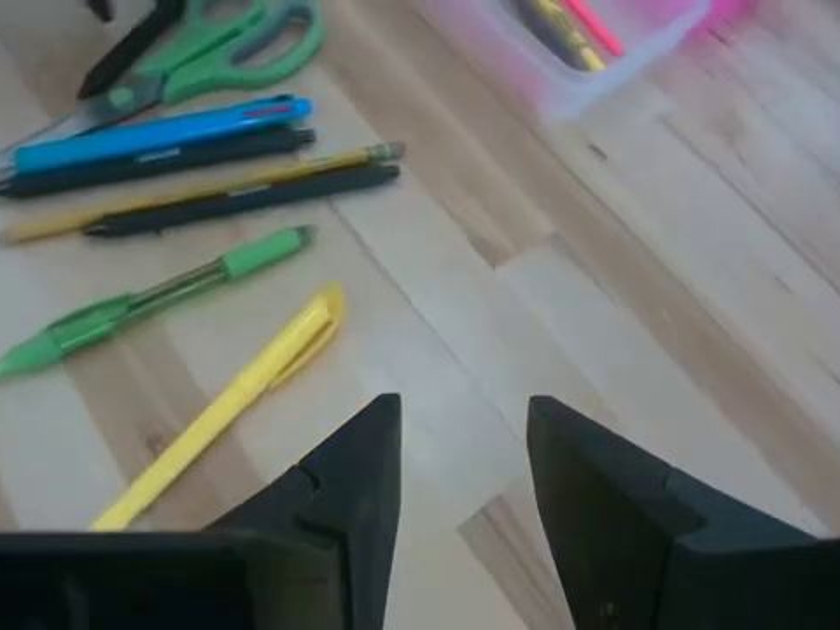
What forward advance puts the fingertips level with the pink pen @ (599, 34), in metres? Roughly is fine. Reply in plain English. The along-axis distance from the fingertips to the pink pen @ (599, 34) works out to 0.29m.
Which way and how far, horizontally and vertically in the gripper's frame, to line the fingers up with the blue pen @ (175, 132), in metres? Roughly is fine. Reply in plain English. The alignment correction needed for the blue pen @ (175, 132) in the gripper's frame is 0.12m left and 0.05m up.
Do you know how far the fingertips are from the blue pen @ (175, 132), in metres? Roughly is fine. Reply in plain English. Right now, the blue pen @ (175, 132) is 0.22m from the gripper tips.
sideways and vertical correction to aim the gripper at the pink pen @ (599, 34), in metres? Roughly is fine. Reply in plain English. Lining the jaws up with the pink pen @ (599, 34) requires a translation of 0.10m right and 0.10m up.
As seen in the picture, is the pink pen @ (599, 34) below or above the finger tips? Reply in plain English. In the picture, the pink pen @ (599, 34) is above the finger tips.
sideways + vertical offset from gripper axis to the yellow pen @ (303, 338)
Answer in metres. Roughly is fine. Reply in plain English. The alignment correction needed for the yellow pen @ (303, 338) in the gripper's frame is 0.06m left and 0.03m down.
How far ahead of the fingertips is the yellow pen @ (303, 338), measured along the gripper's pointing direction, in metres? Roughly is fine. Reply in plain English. Along where the gripper points, the separation between its tips and the yellow pen @ (303, 338) is 0.12m.
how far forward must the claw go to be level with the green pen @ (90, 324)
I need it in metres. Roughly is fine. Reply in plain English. Projected onto the approach axis, the distance from the fingertips to the green pen @ (90, 324) comes to 0.11m.
